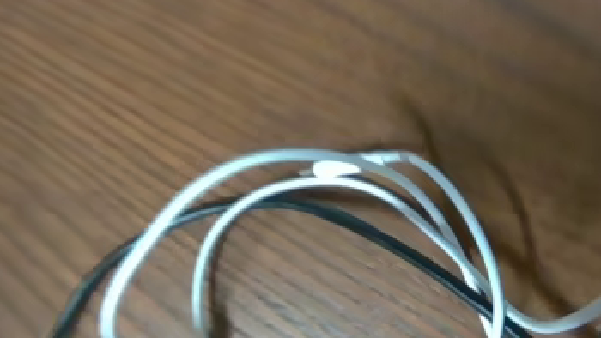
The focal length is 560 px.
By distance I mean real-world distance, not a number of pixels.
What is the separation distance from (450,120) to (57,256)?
168mm

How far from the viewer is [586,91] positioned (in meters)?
0.18

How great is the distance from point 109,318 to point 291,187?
0.302 ft

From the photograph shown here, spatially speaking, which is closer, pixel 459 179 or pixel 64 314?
pixel 459 179

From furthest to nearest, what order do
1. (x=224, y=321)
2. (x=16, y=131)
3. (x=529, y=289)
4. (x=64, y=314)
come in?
(x=16, y=131) → (x=64, y=314) → (x=224, y=321) → (x=529, y=289)

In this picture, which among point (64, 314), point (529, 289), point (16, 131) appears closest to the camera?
point (529, 289)

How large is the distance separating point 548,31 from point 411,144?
0.06 m

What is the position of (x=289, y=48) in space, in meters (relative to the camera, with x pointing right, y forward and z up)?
(-0.004, 0.214, 0.045)

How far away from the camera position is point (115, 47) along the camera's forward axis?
239 mm

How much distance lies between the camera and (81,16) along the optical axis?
0.25 m

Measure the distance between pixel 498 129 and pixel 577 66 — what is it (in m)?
0.03

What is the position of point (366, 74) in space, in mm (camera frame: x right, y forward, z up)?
(24, 202, 34)

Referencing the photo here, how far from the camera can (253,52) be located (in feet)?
0.72

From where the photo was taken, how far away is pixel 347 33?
20.7 centimetres

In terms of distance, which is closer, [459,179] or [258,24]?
[459,179]

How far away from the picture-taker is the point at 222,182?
0.703 feet

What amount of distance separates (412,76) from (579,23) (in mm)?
56

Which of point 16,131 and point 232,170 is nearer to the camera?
point 232,170

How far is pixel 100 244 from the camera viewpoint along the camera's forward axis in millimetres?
228

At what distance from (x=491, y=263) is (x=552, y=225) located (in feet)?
0.07

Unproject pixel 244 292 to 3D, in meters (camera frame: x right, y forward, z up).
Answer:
(-0.021, 0.205, -0.046)

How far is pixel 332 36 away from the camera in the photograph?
0.684 feet

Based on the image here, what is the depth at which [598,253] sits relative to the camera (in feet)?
0.56
